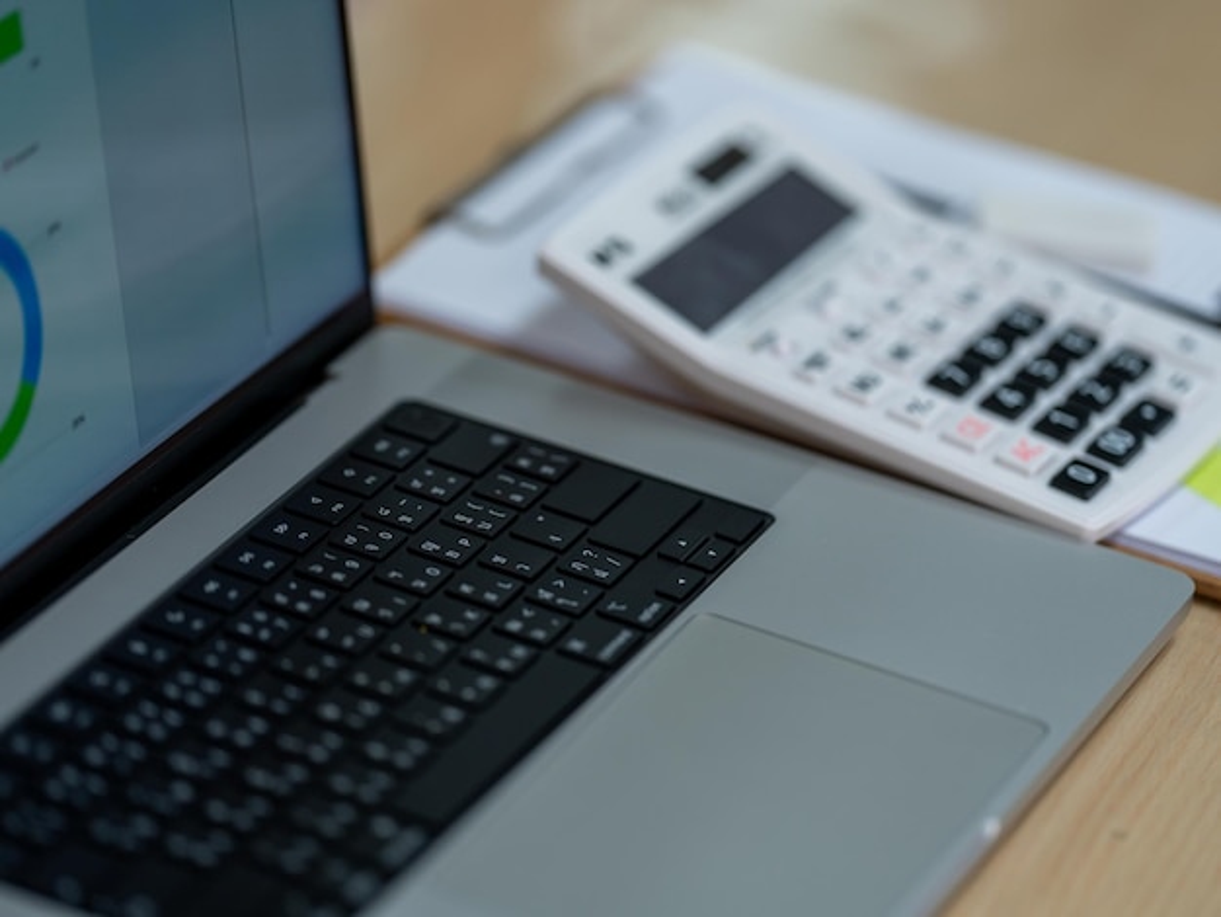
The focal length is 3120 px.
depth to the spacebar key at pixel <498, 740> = 39.2 inches
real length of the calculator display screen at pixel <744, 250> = 3.1 inches
